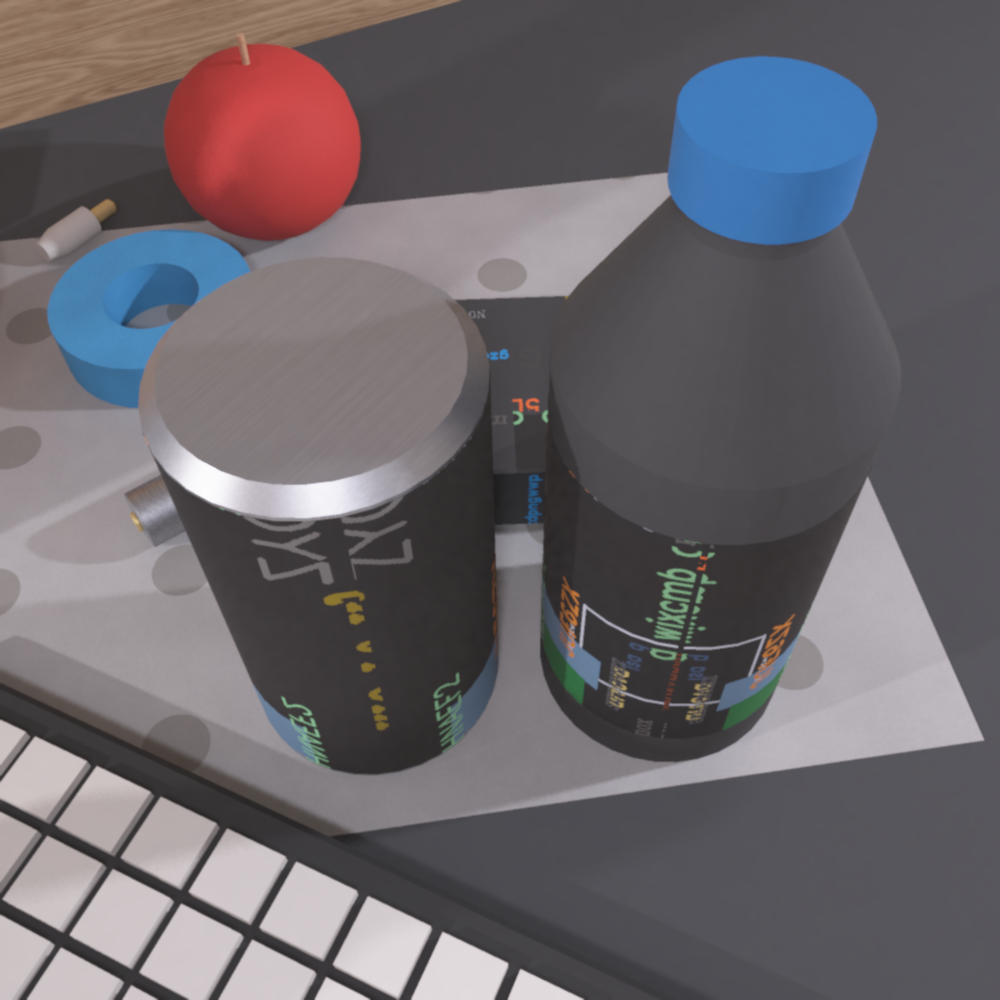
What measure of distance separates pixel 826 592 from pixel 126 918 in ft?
0.67

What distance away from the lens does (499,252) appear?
39.9 cm

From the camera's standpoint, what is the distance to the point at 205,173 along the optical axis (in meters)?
0.36

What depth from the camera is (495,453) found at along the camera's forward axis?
12.12 inches

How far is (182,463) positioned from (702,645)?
4.48 inches

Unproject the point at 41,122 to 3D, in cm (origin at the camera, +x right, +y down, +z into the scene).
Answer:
(-19.4, -16.0, 45.3)

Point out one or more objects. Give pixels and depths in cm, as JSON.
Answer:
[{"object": "can", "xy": [339, 500], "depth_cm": 18.3}, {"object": "plug", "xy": [73, 230], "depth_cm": 39.6}]

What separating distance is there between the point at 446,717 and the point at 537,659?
43mm

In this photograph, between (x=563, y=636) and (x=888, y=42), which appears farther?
(x=888, y=42)

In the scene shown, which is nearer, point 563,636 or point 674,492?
point 674,492

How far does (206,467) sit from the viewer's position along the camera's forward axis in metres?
0.18

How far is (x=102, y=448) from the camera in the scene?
34.6cm

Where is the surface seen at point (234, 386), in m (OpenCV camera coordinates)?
(-0.049, -0.021, 0.196)

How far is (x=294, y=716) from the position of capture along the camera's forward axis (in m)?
0.25

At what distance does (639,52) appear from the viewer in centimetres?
47.8

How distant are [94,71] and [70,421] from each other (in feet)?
1.86

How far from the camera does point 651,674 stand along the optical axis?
242 millimetres

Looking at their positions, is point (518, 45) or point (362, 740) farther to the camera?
point (518, 45)
